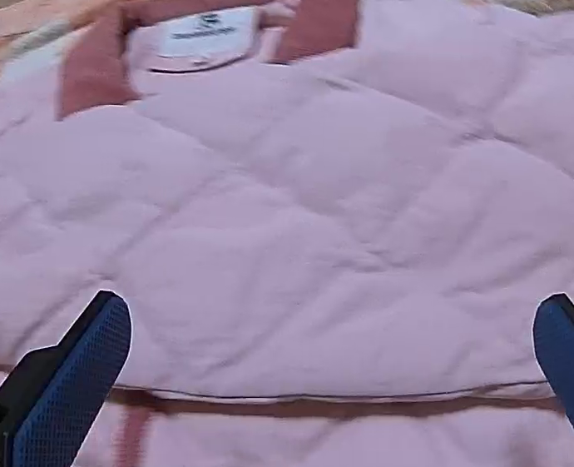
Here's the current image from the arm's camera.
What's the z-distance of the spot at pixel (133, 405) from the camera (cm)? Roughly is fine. 21
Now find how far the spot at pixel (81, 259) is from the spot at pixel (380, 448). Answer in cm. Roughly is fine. 15
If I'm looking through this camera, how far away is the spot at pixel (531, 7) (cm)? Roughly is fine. 31
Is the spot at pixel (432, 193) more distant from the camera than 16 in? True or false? false
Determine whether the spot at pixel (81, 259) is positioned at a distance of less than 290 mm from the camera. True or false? true
